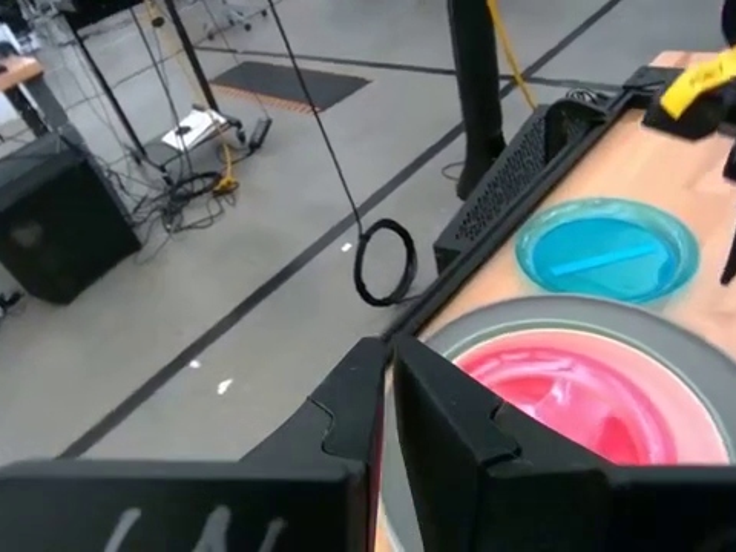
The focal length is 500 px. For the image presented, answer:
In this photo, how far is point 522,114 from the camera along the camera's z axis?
7.848 ft

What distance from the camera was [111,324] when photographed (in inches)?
77.23

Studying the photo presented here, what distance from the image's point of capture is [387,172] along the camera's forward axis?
233.3cm

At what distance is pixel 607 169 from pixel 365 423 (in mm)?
606

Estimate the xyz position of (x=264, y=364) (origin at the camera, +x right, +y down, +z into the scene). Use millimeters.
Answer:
(-348, 295, 1644)

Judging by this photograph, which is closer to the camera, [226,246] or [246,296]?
[246,296]

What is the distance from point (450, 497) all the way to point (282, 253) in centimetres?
202.7

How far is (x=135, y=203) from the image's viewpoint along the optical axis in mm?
2485

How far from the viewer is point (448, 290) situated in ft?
1.583

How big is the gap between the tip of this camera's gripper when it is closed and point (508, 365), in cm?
30.0

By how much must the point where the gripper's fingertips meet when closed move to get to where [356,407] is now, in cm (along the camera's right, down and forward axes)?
(-0.6, -0.1, -3.8)

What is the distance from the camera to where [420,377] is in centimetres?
8.5

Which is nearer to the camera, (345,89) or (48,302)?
(48,302)

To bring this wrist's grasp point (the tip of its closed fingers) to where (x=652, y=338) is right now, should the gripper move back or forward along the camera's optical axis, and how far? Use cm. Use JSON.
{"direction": "forward", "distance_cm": 28.8}

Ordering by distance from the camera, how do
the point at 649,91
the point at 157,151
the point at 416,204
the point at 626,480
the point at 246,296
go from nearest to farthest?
the point at 626,480
the point at 649,91
the point at 246,296
the point at 416,204
the point at 157,151

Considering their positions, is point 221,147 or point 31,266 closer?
point 31,266

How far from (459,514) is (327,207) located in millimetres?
2204

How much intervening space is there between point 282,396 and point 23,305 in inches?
58.98

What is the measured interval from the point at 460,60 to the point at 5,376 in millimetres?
2079

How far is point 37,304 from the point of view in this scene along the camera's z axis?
2.168 meters

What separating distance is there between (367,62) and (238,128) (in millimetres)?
1099

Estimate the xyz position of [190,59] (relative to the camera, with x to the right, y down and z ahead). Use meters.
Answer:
(-1.057, -1.292, 2.902)

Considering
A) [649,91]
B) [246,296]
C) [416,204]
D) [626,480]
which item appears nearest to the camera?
[626,480]

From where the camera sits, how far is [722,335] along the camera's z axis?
403 millimetres

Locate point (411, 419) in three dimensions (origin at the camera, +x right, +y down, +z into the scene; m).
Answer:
(0.008, 0.026, 0.089)

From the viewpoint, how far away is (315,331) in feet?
5.574

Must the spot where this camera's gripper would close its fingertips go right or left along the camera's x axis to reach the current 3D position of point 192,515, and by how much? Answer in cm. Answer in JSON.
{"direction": "left", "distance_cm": 1.7}
